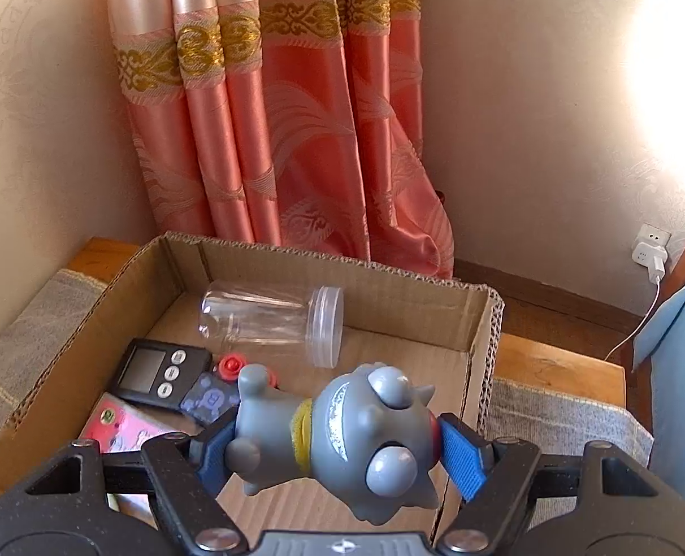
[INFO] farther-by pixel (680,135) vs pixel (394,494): 54 cm
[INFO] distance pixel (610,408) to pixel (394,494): 25 cm
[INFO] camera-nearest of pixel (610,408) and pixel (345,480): pixel (345,480)
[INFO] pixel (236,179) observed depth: 44 cm
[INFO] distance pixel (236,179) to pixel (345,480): 39 cm
